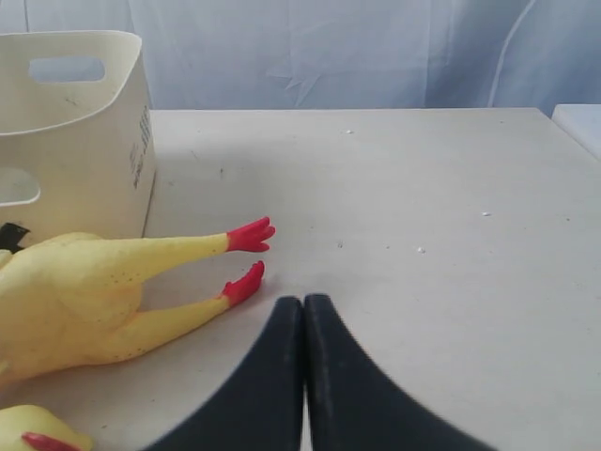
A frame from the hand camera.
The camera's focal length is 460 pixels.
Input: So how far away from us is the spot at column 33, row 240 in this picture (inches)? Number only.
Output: 13.2
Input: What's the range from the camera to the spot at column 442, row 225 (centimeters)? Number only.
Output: 44.6
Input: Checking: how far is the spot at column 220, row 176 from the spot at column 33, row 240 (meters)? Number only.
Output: 0.221
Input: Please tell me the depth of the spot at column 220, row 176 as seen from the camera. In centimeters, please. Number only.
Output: 52.3
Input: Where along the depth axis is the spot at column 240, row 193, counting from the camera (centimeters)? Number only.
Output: 49.4
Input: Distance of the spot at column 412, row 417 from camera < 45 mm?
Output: no
